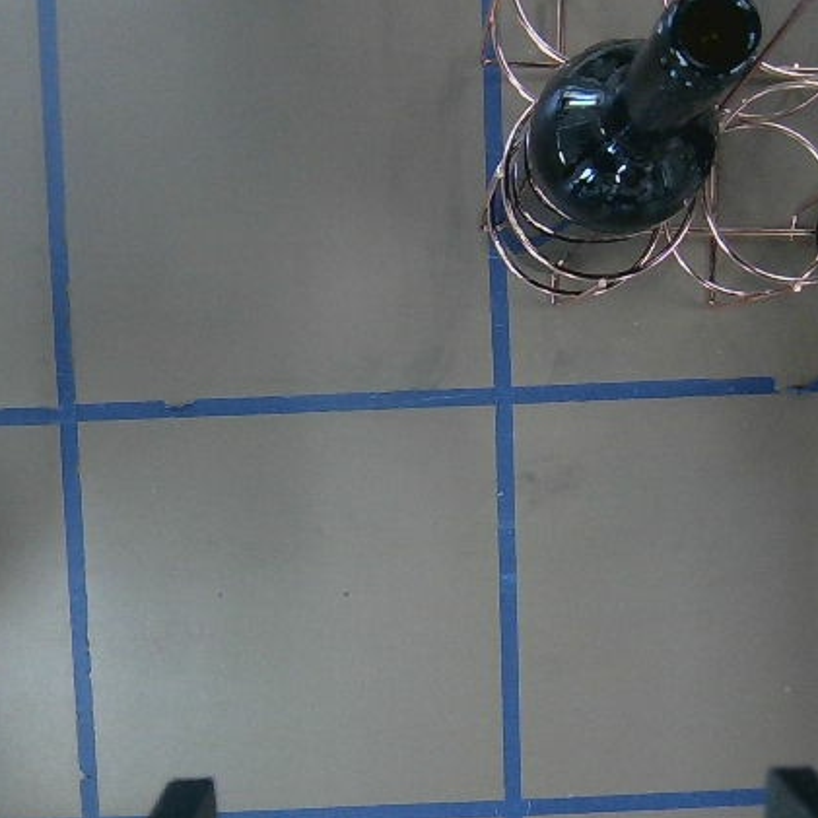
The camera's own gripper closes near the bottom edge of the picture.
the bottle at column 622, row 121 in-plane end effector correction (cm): 5.8 to the right, 16.2 up
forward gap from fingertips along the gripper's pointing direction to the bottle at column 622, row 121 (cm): 16.4
